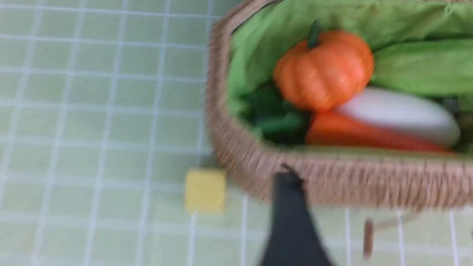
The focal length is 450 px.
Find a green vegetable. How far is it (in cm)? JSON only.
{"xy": [439, 68], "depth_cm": 38.0}
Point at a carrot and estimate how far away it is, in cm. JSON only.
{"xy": [334, 129], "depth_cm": 36.8}
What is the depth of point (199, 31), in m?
0.494
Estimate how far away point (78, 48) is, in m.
0.497
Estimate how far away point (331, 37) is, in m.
0.381
